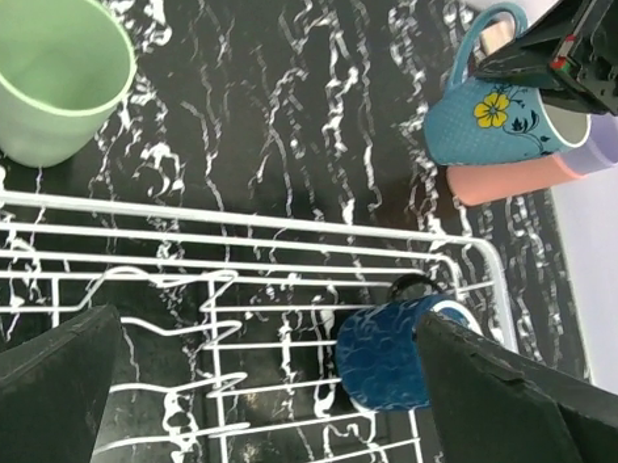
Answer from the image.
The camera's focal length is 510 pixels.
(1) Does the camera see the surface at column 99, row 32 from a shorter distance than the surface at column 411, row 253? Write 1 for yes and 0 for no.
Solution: 1
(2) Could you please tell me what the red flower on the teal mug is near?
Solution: The flower on the teal mug is actually yellow, and it is near a dark leafy design.
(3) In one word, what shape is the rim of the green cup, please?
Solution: Round
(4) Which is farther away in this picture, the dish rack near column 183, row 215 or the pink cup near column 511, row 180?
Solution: the pink cup
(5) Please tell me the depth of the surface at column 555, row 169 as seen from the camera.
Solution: 51.3 cm
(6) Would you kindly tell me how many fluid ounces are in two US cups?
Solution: Two US cups equal 16 US fluid ounces.
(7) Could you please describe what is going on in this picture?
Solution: A white wire rack sits on a dark surface with white marble-like veins, and a dark blue mug is lying in it. At the upper right, a black gripper is at a teal mug decorated with a yellow flower, next to other cups. A light green cup stands at the upper left, and dark gripper parts show at the bottom edge.
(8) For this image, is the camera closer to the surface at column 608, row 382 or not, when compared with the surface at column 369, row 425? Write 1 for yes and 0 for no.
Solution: 0
